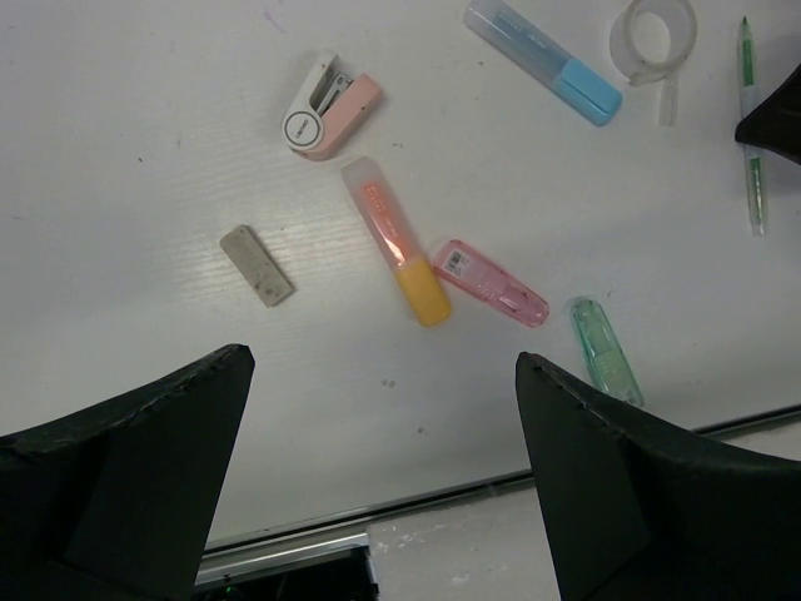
Operator: What's the minimum gripper opening that fits around the orange marker @ (368,187)?
1: 4 centimetres 2: 2 centimetres 3: 7 centimetres 4: 13 centimetres
Robot: 2
Operator: Give an estimate of the distance between the orange marker @ (368,187) and the translucent blue marker @ (546,61).
1: 7 centimetres 2: 14 centimetres 3: 29 centimetres
Robot: 2
Operator: How far is the orange marker @ (368,187) from me, looking through this camera?
1: 49 centimetres 2: 32 centimetres
Robot: 2
Operator: Estimate depth: the translucent blue marker @ (546,61).
1: 7 centimetres 2: 31 centimetres 3: 15 centimetres 4: 65 centimetres
Robot: 2
